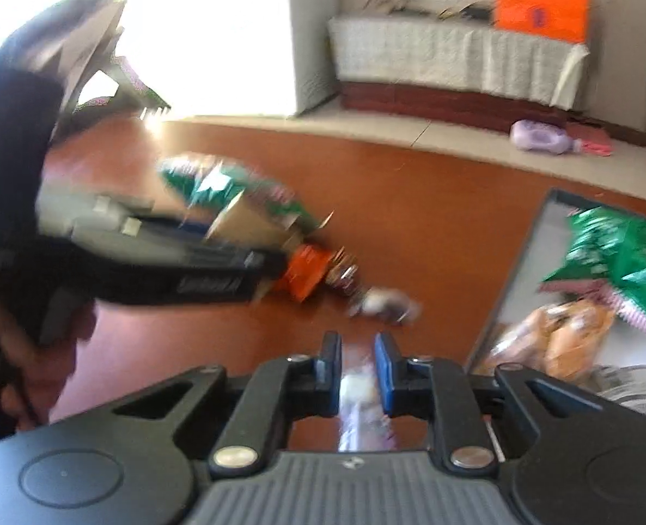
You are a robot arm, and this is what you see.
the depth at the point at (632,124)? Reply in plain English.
The point at (632,124) lies at roughly 1.60 metres from the camera.

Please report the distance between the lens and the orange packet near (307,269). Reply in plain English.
The camera sees the orange packet near (307,269) at a depth of 0.31 metres.

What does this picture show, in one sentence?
A black gripper with blue-tipped jaws points at a reddish-brown table scattered with colourful packets, while a hand holds another dark device on the left.

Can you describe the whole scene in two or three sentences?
Several shiny packets, including green, orange and clear ones, lie on a reddish-brown table, with more packets in a grey tray on the right. A black gripper with blue fingertips fills the bottom of the view, and a hand holding a blurry dark device comes in from the left. In the background there is a pale tiled floor, a low piece of furniture draped with a light cloth with an orange object on top, and a purple item on the floor.

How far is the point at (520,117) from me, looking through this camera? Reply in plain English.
The camera depth at the point at (520,117) is 1.63 metres.

